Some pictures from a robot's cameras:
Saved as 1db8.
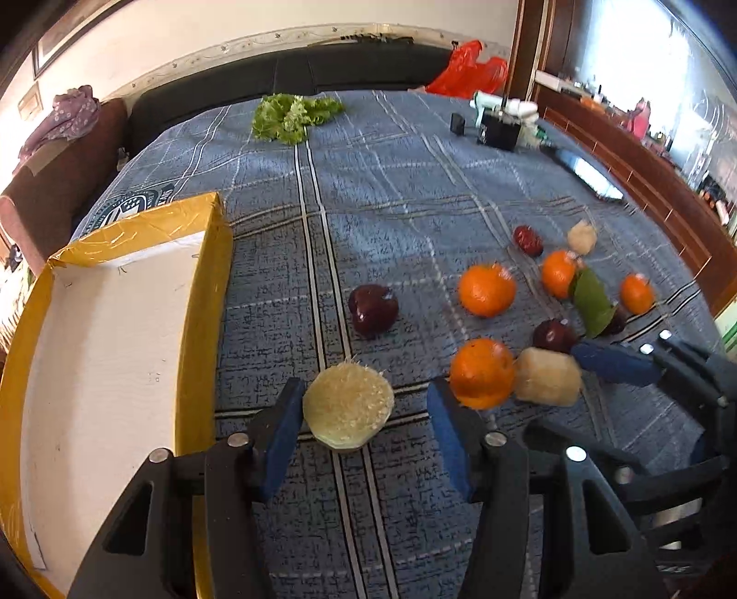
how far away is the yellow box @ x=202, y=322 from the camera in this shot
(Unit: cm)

12.9

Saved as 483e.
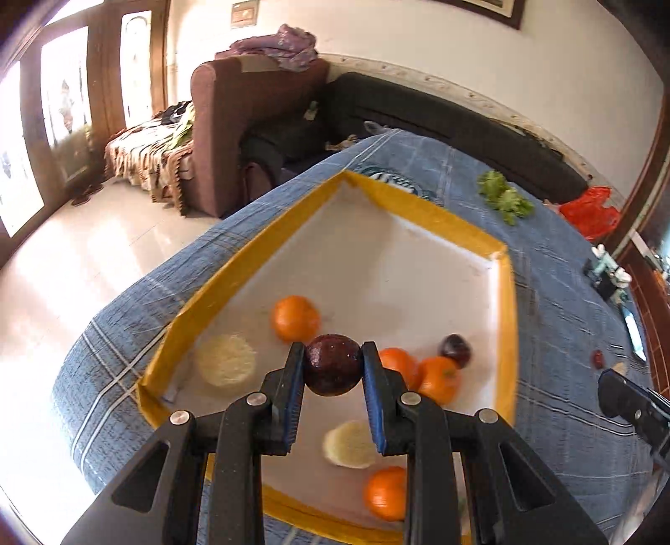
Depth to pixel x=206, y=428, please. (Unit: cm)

6.2

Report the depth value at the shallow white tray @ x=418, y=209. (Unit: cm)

29.1

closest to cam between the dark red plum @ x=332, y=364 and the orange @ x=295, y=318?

dark red plum

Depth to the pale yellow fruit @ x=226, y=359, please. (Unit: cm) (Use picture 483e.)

13.7

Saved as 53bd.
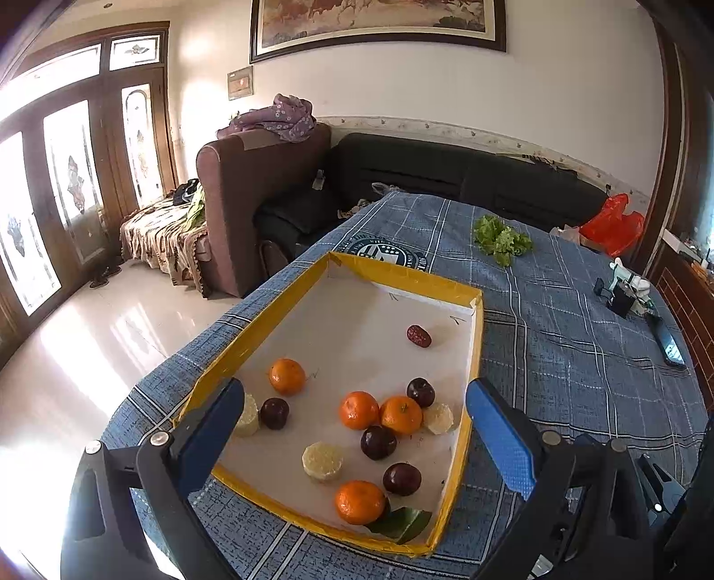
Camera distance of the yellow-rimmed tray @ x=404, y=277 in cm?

37.4

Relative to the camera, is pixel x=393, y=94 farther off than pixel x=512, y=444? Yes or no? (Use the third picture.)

yes

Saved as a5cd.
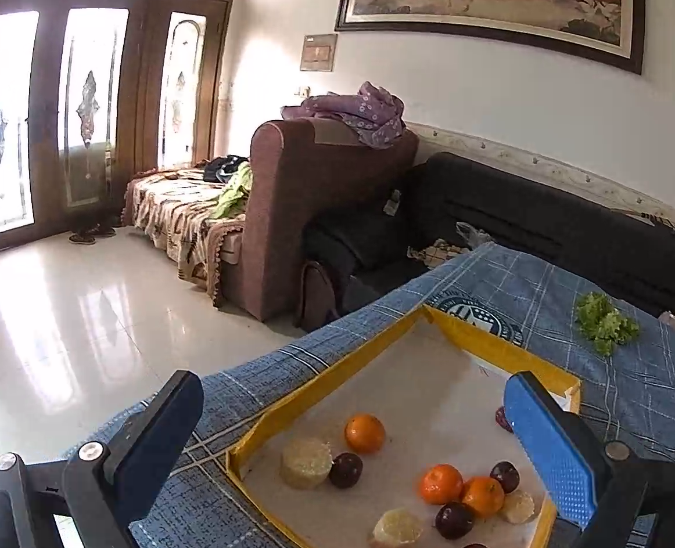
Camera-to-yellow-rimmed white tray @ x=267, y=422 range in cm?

25.2

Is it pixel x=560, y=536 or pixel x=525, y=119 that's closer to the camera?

pixel x=560, y=536

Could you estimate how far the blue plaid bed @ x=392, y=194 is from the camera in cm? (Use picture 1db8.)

23.4

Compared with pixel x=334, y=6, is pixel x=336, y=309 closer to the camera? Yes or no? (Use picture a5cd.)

yes

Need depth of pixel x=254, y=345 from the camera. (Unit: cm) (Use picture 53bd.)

28.2

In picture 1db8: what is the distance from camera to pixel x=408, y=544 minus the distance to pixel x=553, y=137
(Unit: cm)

-29.7

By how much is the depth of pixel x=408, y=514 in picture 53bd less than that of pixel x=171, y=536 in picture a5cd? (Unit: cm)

2.2

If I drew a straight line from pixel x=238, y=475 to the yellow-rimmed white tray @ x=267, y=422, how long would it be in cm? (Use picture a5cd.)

4.8

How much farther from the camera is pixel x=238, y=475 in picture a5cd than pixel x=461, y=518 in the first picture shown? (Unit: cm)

11.8

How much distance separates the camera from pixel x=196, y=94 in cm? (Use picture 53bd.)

182.9

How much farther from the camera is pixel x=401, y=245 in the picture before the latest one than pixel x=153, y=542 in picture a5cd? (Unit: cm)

33.8

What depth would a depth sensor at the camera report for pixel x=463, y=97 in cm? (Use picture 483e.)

113.1

